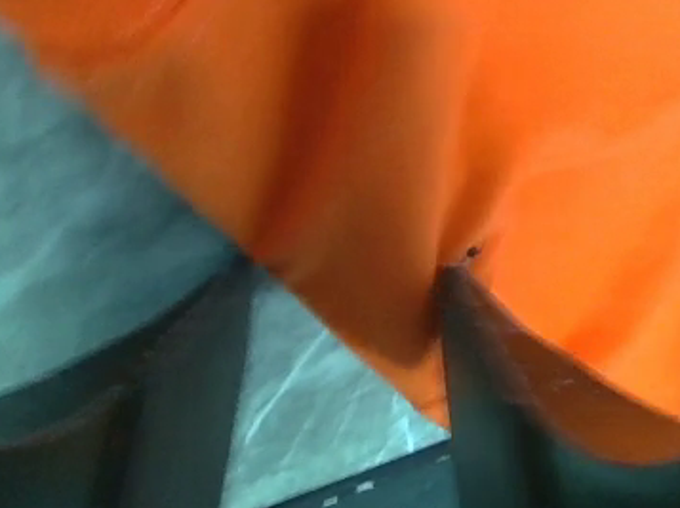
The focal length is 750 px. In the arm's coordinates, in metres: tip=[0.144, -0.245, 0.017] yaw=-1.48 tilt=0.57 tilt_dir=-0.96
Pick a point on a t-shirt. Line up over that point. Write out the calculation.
T-shirt: pixel (600, 10)
Going straight down, the gripper lands at: (341, 278)
Gap right in the image ≈ 0.061 m
Gap up in the image ≈ 0.044 m
Image right, in the arm's axes = (cos(yaw), sin(yaw)) = (cos(-1.48), sin(-1.48)) = (0.091, -0.996)
Image up, in the arm's axes = (-sin(yaw), cos(yaw)) = (0.996, 0.091)
Move = gap right × image right + gap up × image up = 0.061 × (0.091, -0.996) + 0.044 × (0.996, 0.091) = (0.049, -0.057) m
New position = tip + move = (0.144, -0.245) + (0.049, -0.057) = (0.193, -0.302) m
Length of the move = √(0.049² + (-0.057)²) = 0.075 m
Lined up to begin with (within 0.02 m)? 0.075 ≥ 0.02, so no
